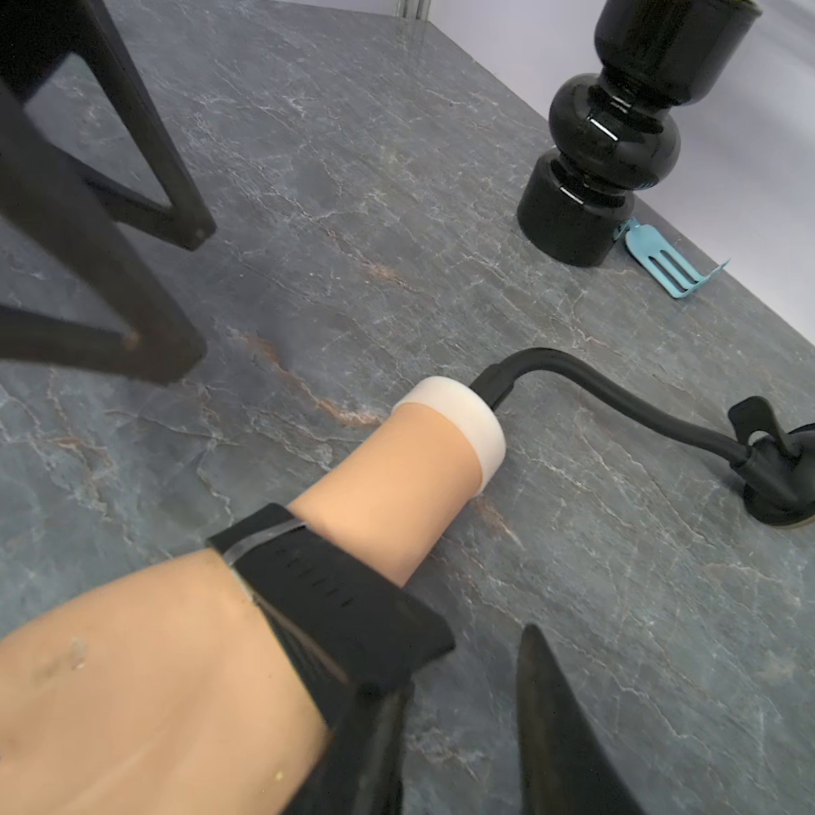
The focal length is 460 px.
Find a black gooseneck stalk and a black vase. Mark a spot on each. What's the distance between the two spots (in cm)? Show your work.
Black gooseneck stalk: pixel (797, 468), depth ≈ 26.2 cm
Black vase: pixel (666, 43), depth ≈ 28.1 cm
Difference across the image ≈ 25.0 cm
Depth difference = 28.1 - 26.2 = 1.9 cm
Total distance = sqrt(difference across the image^2 + depth difference^2) = sqrt(25.0^2 + 1.9^2) = 25.1 cm
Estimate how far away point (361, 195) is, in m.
0.348
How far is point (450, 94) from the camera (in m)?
0.519
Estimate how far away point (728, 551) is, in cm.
26.0
